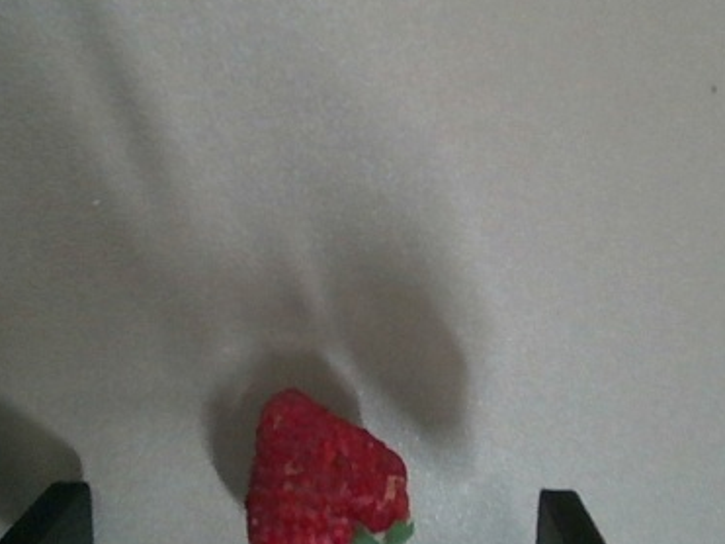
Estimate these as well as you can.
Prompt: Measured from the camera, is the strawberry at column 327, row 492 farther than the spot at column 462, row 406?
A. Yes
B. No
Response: B

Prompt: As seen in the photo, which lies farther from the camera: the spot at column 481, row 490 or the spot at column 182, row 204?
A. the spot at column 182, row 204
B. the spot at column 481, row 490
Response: B

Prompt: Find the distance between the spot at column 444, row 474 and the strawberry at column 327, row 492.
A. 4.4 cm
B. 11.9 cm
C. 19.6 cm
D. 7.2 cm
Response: A

